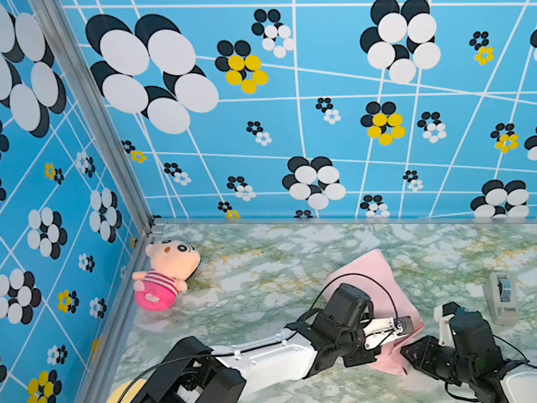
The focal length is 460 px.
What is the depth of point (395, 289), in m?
1.003
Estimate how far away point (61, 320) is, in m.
0.905
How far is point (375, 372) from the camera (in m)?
0.951
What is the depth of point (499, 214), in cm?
126.3
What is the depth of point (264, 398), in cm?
91.8
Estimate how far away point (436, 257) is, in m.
1.155
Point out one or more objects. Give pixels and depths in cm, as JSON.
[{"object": "pink plush doll toy", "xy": [173, 262], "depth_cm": 105.2}]
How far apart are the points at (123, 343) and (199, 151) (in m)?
0.477
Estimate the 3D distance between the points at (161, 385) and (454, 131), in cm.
85.3
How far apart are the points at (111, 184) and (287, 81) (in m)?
0.497
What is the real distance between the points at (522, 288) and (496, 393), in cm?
45.8
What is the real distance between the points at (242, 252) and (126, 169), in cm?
34.3
